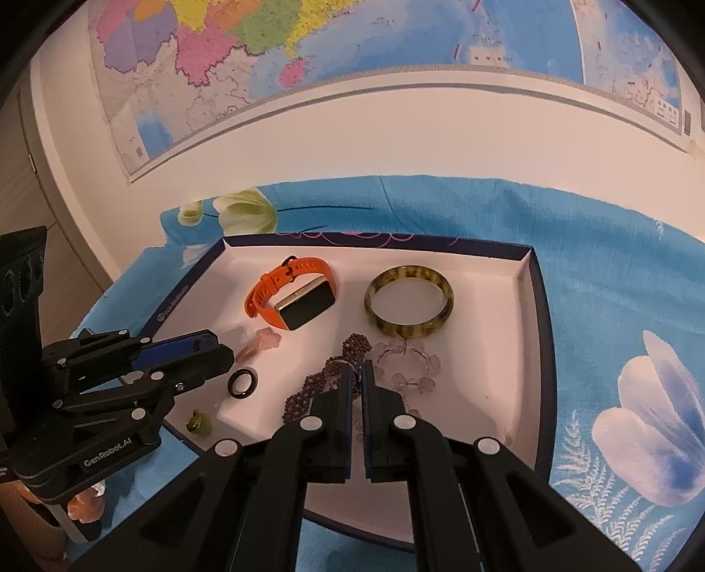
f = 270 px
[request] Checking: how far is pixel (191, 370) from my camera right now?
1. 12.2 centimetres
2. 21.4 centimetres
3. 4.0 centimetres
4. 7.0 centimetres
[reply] 1
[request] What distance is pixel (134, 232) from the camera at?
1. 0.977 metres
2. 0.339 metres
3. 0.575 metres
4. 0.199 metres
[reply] 3
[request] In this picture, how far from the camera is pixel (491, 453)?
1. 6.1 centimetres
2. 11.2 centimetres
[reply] 1
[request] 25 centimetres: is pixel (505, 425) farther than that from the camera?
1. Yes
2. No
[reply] 2
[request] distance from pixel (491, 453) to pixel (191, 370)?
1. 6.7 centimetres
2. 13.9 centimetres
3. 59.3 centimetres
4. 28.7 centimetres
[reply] 2
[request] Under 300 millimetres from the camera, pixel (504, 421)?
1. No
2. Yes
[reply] 2
